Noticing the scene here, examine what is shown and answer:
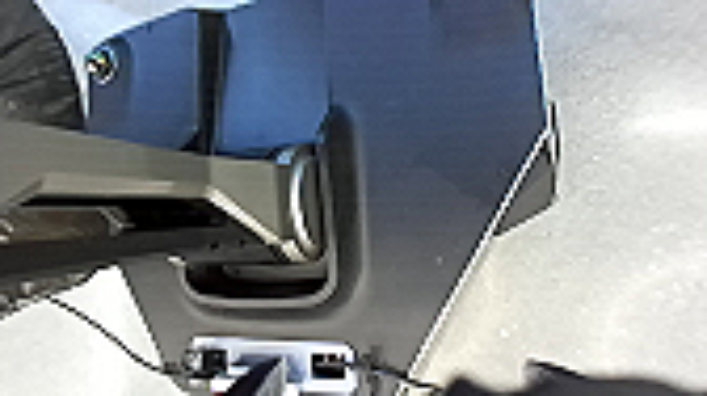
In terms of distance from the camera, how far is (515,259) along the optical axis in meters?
0.615

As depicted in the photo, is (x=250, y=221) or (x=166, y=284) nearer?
(x=250, y=221)

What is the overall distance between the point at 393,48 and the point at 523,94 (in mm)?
145

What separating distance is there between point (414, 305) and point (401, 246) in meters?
0.060

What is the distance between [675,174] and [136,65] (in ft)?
2.580

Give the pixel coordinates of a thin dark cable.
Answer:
(107, 334)

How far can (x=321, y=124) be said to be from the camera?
1.375 feet

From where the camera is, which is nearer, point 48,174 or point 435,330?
point 48,174

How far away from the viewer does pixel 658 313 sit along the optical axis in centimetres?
56.2

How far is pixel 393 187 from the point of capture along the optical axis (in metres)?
0.395

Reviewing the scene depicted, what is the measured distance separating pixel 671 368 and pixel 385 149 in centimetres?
55.7

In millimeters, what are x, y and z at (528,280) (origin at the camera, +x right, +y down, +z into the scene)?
(282, 132, 612)

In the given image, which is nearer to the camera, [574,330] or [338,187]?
[338,187]

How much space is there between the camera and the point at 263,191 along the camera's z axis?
320mm

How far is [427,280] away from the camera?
0.379 meters

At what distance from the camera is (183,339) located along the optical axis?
1.654 ft

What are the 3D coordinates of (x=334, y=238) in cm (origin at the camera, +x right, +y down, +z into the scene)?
(-1.9, 4.1, 39.2)

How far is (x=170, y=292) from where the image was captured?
0.497 metres

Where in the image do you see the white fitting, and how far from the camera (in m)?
(292, 360), 0.423 m
